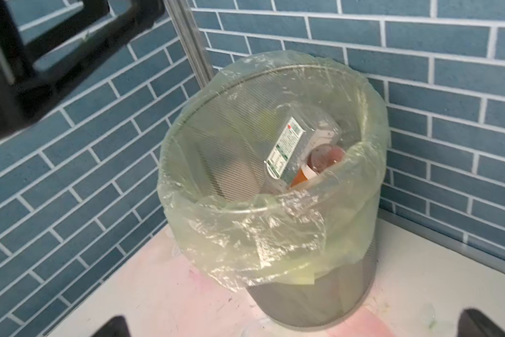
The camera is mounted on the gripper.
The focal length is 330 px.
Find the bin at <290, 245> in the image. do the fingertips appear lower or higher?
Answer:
lower
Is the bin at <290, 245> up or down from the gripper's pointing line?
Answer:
down
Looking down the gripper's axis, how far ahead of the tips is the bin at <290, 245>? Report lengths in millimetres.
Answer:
145
